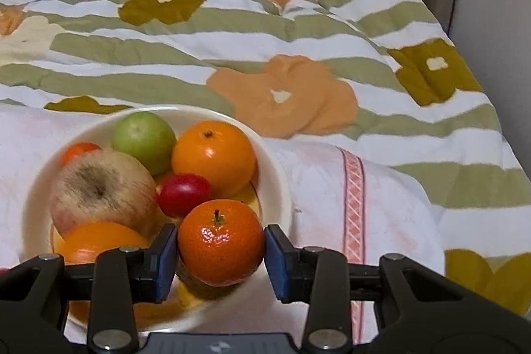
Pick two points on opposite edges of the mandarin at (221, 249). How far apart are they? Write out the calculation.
Physical size ~ 3.4 cm
Endpoints: (216, 199), (226, 287)
Apparent size = sqrt((226 - 216)**2 + (287 - 199)**2) = 89 px
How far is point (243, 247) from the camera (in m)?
0.128
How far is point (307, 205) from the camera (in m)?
0.284
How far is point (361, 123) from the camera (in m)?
0.612
